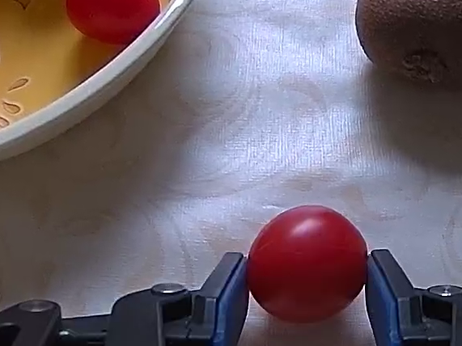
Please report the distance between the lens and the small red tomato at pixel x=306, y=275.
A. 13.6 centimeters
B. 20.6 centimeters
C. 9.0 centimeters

A

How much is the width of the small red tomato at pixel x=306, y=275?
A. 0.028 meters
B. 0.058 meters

A

